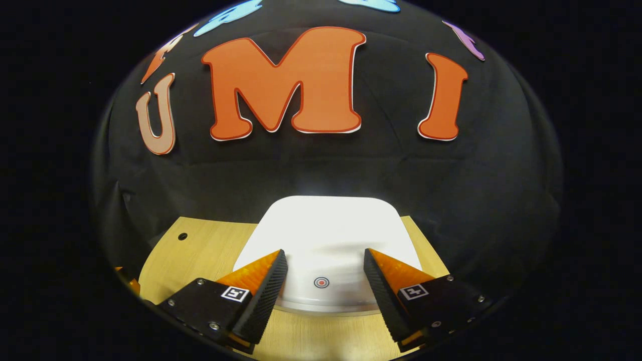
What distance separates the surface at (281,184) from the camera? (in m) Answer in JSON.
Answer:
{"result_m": 0.406}
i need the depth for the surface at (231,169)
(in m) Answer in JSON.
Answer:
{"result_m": 0.365}
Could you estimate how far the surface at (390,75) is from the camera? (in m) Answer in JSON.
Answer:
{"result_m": 0.230}
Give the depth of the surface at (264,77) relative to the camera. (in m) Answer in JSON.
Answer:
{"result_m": 0.222}
